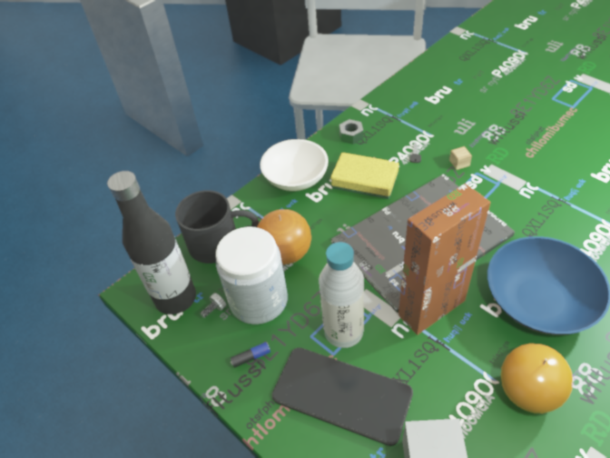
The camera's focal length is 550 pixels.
Question: How much is the distance from the cube near (460,158) to the phone near (344,395)?
A: 679 mm
B: 439 mm
C: 284 mm
Answer: B

Question: Let me know the depth of the cube near (460,158).
A: 892 mm
B: 234 mm
C: 571 mm
D: 365 mm
Answer: A

Question: Depth-wise, point (361,343) or point (418,248): which comes first?
A: point (361,343)
B: point (418,248)
Answer: B

Question: What distance is the bottle near (152,248) from the camera at?
A: 1181 mm
B: 374 mm
C: 210 mm
D: 664 mm
Answer: D

Question: Report the depth value at the phone near (344,395).
A: 466 mm
B: 666 mm
C: 950 mm
Answer: B

Question: How far does point (510,231) lie from the point of view of this shot?
A: 805 mm
B: 1174 mm
C: 1713 mm
Answer: A

Question: Give me the depth of point (346,332).
A: 330 mm
B: 686 mm
Answer: B

